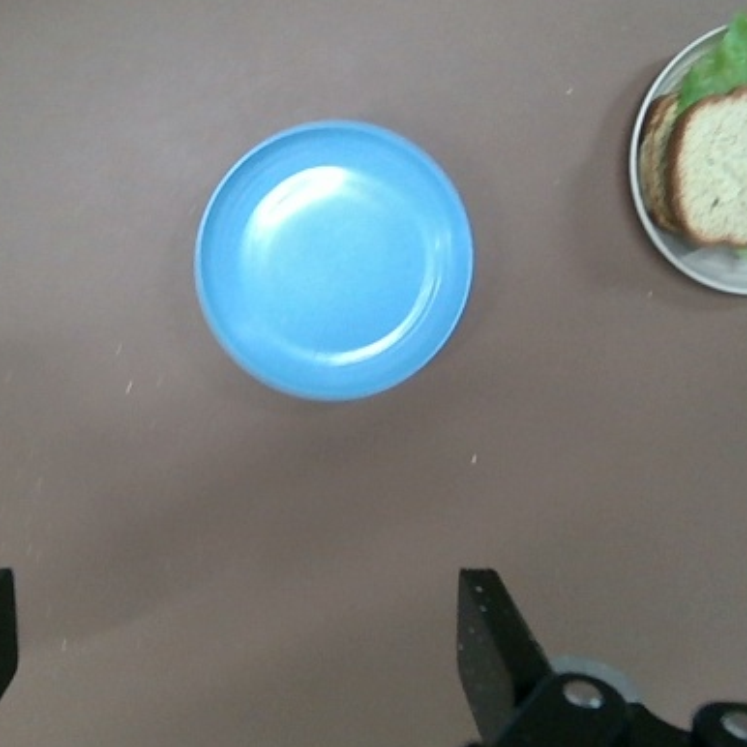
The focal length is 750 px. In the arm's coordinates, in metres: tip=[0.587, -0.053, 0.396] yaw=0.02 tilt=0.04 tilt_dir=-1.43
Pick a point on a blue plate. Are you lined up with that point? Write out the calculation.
Blue plate: pixel (333, 252)
Spot straight below the gripper: (270, 316)
Error right in the picture ≈ 0.048 m
Error up in the picture ≈ 0.046 m
Picture right, in the arm's axes = (cos(yaw), sin(yaw)) = (cos(0.02), sin(0.02)) = (1.000, 0.020)
Picture up, in the arm's axes = (-sin(yaw), cos(yaw)) = (-0.020, 1.000)
Move = error right × picture right + error up × picture up = 0.048 × (1.000, 0.020) + 0.046 × (-0.020, 1.000) = (0.047, 0.047) m
Target = tip + move = (0.587, -0.053) + (0.047, 0.047) = (0.634, -0.006) m
Length of the move = √(0.047² + 0.047²) = 0.066 m
Lined up (within 0.02 m)? 0.066 ≥ 0.02, so no
